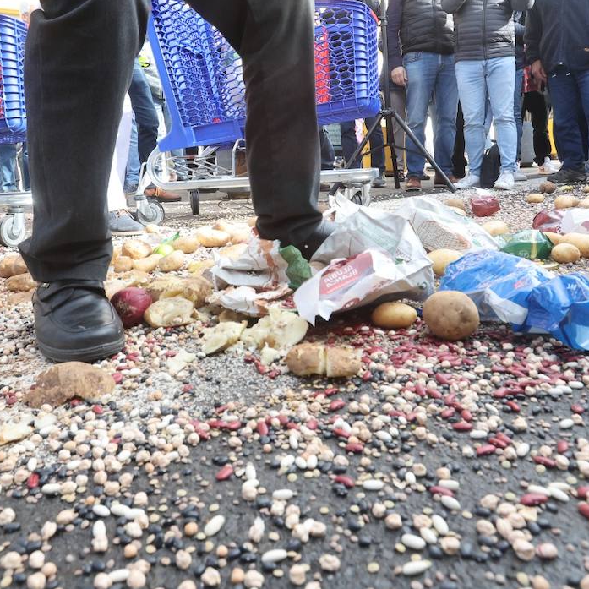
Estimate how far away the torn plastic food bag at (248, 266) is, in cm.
144.1
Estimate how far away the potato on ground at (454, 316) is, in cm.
109.7
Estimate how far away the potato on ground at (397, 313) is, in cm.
119.6
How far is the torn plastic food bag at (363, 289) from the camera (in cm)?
119.7
